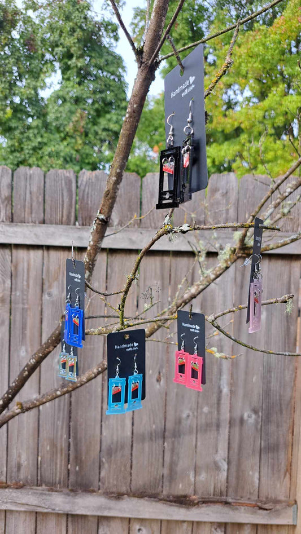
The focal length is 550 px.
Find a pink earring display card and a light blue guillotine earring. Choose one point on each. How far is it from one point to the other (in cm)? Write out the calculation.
Pink earring display card: at (190, 340), depth ≈ 62.9 cm
Light blue guillotine earring: at (115, 392), depth ≈ 60.9 cm
Difference in the image plane ≈ 10.1 cm
Depth difference = 62.9 − 60.9 = 2.0 cm
Straight-line distance = √(difference in the image plane² + depth difference²) = √(10.1² + 2.0²) = 10.3 cm
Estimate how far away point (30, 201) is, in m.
0.96
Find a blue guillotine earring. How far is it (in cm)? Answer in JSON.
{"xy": [75, 324], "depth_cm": 64.7}
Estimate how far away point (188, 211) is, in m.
0.96
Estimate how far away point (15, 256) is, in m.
0.97
